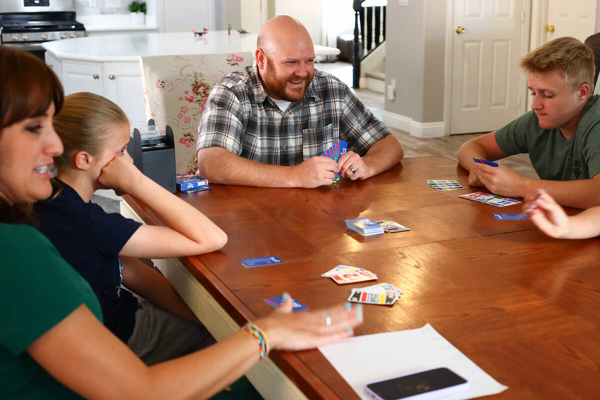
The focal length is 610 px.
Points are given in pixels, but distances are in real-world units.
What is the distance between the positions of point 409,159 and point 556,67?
2.16ft

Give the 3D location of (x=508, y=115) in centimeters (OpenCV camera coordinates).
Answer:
(212, -86, 625)

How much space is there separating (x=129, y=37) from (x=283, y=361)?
499 cm

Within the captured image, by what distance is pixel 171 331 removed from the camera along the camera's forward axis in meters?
1.63

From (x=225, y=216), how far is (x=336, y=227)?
318mm

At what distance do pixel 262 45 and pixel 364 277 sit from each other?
4.36ft

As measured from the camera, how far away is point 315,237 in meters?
1.51

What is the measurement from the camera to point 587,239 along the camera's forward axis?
1477mm

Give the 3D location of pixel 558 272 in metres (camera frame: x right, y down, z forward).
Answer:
(0.53, 0.15, 1.27)

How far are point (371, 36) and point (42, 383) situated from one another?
868 cm

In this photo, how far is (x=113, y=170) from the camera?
147 cm

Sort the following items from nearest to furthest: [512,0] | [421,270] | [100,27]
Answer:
1. [421,270]
2. [512,0]
3. [100,27]

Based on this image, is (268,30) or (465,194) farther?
(268,30)

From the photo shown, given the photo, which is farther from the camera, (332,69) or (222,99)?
(332,69)

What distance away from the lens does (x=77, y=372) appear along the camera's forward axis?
87 cm

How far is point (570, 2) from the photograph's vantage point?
221 inches

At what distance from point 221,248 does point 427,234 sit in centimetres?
50

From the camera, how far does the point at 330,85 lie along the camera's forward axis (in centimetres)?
245

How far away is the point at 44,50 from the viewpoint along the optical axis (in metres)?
6.70

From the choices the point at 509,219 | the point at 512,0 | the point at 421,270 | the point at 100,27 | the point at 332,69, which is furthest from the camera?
the point at 332,69

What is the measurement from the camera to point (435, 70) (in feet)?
19.3

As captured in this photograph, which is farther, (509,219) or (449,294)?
(509,219)

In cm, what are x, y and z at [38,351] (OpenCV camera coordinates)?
(-36, 21, 86)
